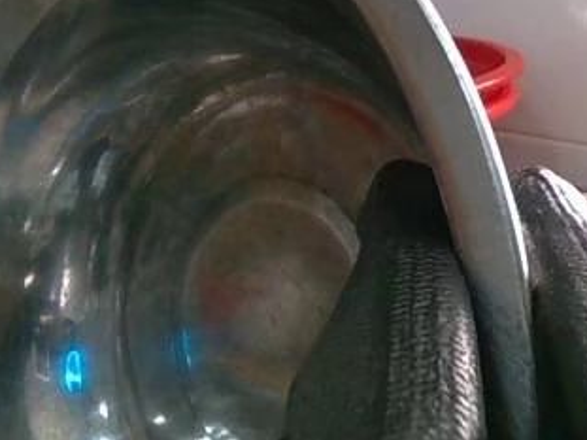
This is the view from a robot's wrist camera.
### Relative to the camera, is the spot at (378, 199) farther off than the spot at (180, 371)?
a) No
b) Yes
a

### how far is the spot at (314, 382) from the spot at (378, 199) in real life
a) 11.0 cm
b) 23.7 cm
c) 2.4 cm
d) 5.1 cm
c

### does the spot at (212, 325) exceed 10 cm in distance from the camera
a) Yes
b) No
a

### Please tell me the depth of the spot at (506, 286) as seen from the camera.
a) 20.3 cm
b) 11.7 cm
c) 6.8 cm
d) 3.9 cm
c

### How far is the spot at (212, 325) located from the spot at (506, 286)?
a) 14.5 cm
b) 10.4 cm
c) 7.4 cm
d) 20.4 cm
b

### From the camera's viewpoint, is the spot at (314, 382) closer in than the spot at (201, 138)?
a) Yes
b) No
a

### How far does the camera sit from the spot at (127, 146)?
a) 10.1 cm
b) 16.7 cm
b

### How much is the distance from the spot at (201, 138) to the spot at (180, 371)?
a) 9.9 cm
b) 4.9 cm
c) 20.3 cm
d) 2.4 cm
b

